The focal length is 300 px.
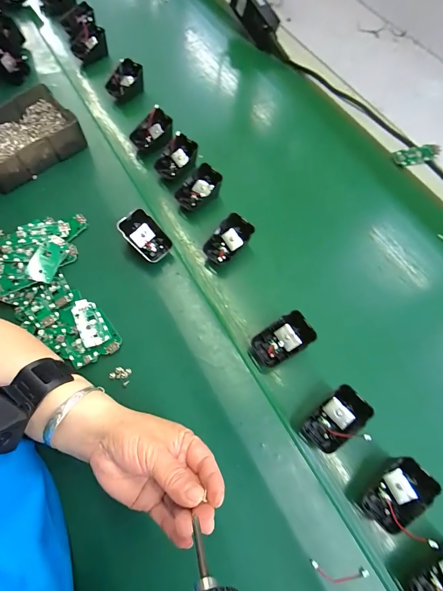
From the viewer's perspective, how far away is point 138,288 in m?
0.402

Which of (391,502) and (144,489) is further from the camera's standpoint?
(391,502)

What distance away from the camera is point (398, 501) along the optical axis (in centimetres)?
30.1

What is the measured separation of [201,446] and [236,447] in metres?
0.097

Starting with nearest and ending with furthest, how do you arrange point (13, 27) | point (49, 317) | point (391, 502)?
1. point (391, 502)
2. point (49, 317)
3. point (13, 27)

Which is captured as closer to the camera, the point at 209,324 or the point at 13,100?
the point at 209,324

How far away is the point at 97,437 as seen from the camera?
0.795 feet

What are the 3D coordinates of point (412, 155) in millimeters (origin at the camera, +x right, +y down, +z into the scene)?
(310, -225, 518)

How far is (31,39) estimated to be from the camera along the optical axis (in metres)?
0.626

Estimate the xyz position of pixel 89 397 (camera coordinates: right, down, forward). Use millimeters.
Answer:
(-120, 93, 264)

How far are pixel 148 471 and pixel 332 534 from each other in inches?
8.19

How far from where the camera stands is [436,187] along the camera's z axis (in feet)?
1.649

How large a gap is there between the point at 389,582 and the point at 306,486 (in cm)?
10.5

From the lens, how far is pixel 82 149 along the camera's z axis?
1.582 ft

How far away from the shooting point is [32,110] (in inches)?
19.30

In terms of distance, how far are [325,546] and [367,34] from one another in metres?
0.903

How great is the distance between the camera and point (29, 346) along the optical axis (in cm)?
28.5

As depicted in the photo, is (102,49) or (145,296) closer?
(145,296)

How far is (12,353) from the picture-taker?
0.897ft

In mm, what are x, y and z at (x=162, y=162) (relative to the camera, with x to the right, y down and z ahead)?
(-91, -201, 469)

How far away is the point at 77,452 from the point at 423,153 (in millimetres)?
635

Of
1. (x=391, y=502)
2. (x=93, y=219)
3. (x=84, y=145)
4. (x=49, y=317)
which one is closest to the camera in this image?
(x=391, y=502)

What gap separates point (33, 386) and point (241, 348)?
22.4 centimetres
